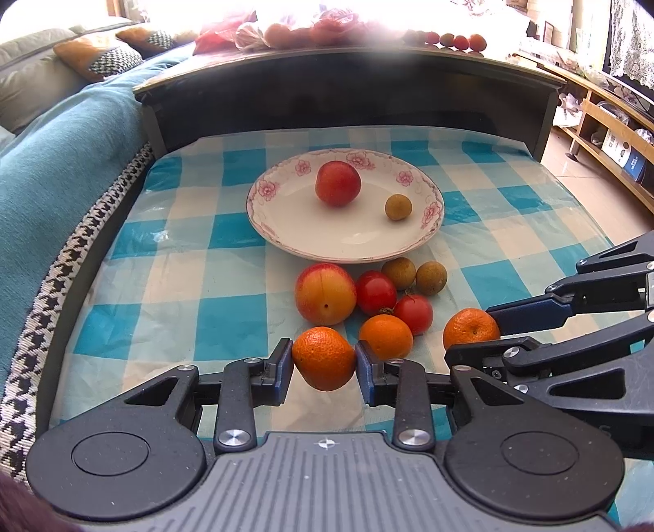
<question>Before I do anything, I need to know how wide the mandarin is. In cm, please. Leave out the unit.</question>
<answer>2.7</answer>
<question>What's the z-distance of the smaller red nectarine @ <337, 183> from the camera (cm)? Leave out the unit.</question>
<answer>28.6</answer>
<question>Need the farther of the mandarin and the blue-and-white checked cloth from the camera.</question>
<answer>blue-and-white checked cloth</answer>
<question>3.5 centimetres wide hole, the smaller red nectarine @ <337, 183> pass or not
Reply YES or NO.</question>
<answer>NO</answer>
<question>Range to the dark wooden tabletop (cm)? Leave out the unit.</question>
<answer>32.1</answer>
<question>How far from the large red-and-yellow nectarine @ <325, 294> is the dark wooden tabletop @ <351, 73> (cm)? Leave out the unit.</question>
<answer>29.3</answer>
